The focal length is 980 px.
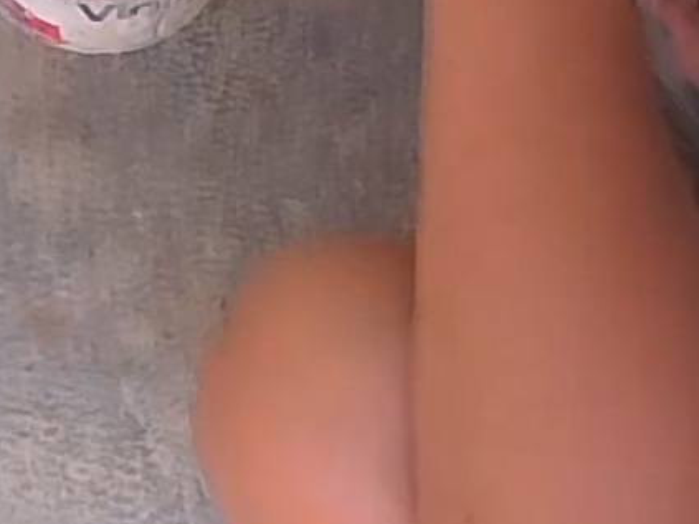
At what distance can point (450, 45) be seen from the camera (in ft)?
0.771

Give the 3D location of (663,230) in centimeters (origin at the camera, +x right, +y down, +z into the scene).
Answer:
(6.3, -0.8, 22.7)

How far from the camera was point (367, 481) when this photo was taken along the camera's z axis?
0.253 metres

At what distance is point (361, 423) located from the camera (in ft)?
0.833

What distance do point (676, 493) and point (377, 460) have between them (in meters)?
0.066

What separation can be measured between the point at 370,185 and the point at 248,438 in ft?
1.167

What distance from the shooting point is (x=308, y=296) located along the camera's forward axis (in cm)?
27.1

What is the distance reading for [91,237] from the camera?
56.1 cm

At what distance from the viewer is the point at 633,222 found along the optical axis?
0.227 meters

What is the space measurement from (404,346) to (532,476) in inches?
2.00

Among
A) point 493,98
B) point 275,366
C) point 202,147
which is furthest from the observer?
point 202,147

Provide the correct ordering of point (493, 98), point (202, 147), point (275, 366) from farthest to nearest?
point (202, 147) → point (275, 366) → point (493, 98)

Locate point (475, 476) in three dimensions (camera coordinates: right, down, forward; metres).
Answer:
(0.024, 0.043, 0.220)

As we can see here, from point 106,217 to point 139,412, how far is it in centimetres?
11.4

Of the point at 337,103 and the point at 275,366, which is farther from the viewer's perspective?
the point at 337,103

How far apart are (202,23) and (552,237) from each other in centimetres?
40.9

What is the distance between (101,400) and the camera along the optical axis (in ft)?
1.823

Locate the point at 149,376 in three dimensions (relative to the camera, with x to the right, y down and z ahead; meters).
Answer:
(-0.116, 0.066, 0.564)

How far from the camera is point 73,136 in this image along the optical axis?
1.851ft

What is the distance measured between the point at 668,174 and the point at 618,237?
0.058ft

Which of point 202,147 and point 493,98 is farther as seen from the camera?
point 202,147

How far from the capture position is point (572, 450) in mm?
218
